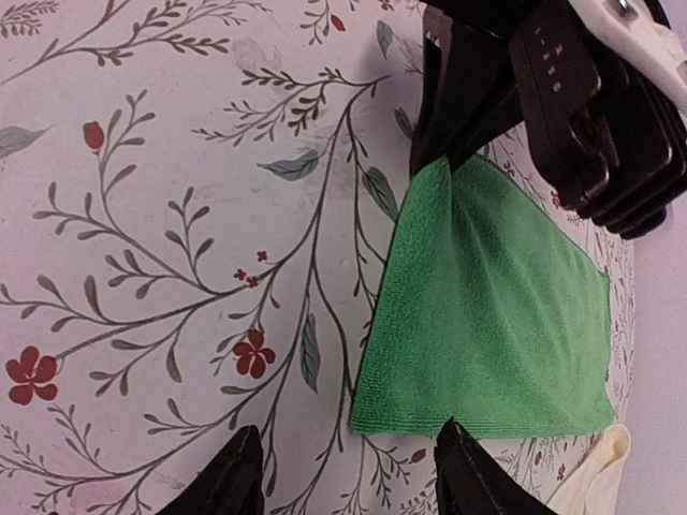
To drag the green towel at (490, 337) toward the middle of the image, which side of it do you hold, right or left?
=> Left.
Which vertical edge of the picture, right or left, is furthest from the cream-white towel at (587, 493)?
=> Left.
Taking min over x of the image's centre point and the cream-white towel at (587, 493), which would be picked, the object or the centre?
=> The centre.
